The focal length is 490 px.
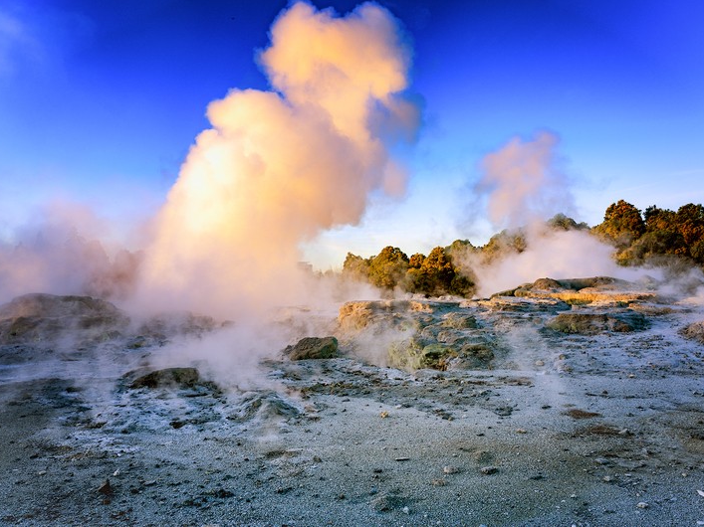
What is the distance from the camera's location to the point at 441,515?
11.8 feet

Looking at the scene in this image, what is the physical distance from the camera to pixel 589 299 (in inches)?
705

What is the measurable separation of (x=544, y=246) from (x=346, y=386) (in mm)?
25846

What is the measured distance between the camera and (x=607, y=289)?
776 inches

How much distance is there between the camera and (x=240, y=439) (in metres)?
5.65

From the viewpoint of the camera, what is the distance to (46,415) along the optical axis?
713cm

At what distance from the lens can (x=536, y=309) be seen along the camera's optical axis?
14.5 meters

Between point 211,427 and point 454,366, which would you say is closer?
point 211,427

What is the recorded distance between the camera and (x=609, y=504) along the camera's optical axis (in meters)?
3.63

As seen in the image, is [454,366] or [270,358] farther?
[270,358]

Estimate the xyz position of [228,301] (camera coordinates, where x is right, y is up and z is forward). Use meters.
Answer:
(-5.09, -1.59, 20.34)

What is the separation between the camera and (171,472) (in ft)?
15.4

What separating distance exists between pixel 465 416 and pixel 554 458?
66.1 inches

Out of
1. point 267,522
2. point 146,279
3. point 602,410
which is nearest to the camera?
point 267,522

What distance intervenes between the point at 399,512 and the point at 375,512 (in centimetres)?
18

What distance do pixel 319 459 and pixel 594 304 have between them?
13.7 metres

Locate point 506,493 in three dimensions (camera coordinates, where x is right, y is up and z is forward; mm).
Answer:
(1250, -1866, 3900)

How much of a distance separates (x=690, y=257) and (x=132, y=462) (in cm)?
3801

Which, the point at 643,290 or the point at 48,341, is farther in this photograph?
the point at 643,290

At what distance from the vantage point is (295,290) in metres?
22.6

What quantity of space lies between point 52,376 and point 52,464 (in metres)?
5.86

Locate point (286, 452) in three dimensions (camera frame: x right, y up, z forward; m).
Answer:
(-0.68, -1.98, 5.10)

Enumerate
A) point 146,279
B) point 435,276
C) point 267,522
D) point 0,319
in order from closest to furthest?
1. point 267,522
2. point 0,319
3. point 146,279
4. point 435,276
